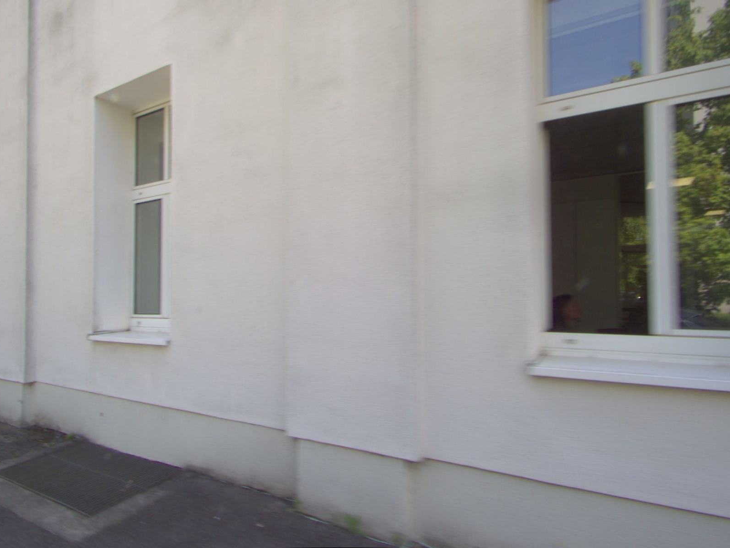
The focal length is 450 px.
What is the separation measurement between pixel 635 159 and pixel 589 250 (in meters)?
1.25

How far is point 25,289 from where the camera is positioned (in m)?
4.67

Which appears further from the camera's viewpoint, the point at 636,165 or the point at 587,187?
the point at 587,187

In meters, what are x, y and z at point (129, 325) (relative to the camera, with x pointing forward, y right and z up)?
(4.52, -2.46, -0.52)

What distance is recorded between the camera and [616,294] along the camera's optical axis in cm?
632

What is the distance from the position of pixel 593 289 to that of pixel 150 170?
594 centimetres

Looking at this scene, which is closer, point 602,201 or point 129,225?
point 129,225

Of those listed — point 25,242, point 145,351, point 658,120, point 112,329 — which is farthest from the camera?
point 25,242

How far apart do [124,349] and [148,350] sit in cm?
35

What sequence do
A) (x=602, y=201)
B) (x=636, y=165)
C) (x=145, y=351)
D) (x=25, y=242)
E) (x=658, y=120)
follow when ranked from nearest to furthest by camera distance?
1. (x=658, y=120)
2. (x=145, y=351)
3. (x=25, y=242)
4. (x=636, y=165)
5. (x=602, y=201)

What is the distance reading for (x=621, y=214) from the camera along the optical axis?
6.67 meters

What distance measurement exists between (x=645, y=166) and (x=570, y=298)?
3.78 metres

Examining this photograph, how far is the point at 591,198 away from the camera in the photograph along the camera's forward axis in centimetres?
690

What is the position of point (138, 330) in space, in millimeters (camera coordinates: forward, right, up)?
(4460, -2328, -565)

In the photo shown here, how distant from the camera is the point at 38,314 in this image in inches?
185

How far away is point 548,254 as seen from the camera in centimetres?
272

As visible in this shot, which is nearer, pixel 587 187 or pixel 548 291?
pixel 548 291

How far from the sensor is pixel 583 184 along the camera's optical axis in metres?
6.98

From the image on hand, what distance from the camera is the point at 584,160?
6.02 meters

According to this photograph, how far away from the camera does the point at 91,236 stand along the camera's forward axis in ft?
14.0

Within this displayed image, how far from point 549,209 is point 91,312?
13.5 feet

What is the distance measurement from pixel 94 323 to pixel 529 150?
4092 mm

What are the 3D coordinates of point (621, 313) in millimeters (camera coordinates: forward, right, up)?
(6510, 3579, -529)
